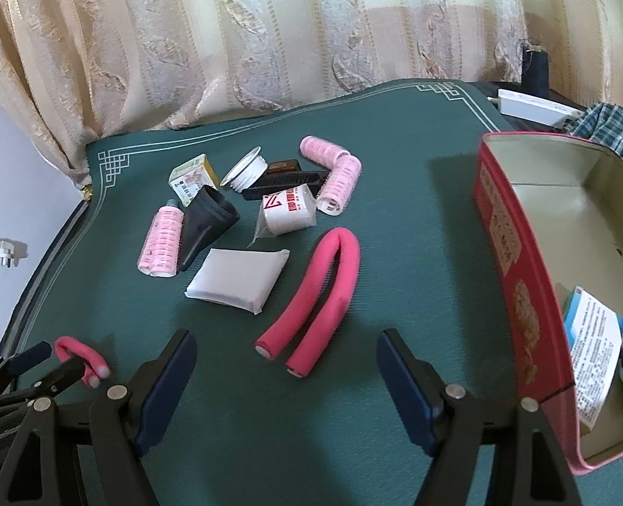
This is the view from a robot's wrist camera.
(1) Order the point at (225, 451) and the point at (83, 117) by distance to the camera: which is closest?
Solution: the point at (225, 451)
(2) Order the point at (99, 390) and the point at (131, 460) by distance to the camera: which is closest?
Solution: the point at (131, 460)
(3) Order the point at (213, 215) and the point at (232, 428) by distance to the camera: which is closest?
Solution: the point at (232, 428)
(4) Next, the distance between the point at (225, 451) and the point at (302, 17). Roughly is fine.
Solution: approximately 52 centimetres
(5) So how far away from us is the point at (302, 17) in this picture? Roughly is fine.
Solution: approximately 32 centimetres
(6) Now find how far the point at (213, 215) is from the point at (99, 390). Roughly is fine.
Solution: approximately 21 centimetres
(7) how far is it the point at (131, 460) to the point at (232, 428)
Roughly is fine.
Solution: approximately 13 centimetres
